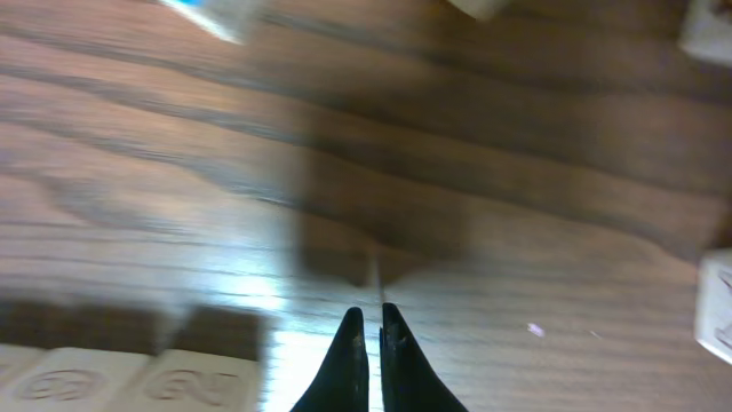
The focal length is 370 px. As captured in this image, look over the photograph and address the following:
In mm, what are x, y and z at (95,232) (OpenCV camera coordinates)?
(-77, 8, 106)

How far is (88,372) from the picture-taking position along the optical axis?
0.102 metres

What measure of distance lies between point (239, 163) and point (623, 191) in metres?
0.109

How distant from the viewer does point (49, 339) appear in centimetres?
11.2

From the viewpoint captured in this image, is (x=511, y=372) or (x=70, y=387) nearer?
(x=70, y=387)

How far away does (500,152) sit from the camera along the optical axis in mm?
103

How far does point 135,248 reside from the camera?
4.22 inches

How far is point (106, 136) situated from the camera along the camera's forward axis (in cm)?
10.1

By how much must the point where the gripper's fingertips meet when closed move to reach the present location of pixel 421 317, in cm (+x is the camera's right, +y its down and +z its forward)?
(1.8, -0.1, 1.7)

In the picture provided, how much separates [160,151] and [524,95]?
0.332 ft

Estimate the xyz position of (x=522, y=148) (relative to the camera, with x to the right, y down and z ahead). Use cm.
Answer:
(4.5, -1.6, 10.3)

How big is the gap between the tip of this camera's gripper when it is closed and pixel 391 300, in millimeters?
19

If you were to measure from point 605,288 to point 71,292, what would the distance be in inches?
6.28

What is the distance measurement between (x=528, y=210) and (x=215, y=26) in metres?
0.099

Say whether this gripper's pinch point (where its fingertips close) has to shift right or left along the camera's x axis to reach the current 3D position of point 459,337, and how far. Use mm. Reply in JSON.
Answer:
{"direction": "right", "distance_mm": 30}

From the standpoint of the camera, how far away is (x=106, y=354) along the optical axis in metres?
0.110

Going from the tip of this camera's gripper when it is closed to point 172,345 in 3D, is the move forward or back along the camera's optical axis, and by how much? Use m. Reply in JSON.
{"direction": "forward", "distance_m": 0.018}

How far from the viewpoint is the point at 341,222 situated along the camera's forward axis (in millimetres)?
106

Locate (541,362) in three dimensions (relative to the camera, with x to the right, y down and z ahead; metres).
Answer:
(0.056, 0.049, 0.115)

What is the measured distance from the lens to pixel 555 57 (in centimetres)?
9.9

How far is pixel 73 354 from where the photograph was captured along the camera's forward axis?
4.28 inches

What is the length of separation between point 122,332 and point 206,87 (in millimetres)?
78

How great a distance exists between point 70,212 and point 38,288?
0.026 metres
